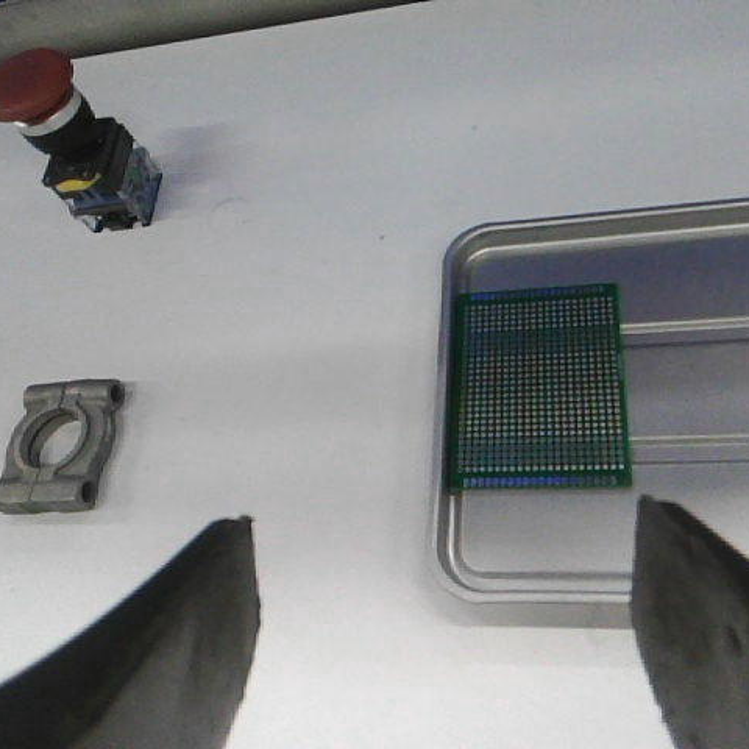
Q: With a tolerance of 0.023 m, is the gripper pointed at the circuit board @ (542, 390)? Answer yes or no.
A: no
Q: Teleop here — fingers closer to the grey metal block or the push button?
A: the grey metal block
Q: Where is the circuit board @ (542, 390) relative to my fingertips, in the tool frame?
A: right: 0.036 m, then down: 0.035 m, then forward: 0.152 m
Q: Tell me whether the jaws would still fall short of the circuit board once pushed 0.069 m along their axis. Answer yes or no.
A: yes
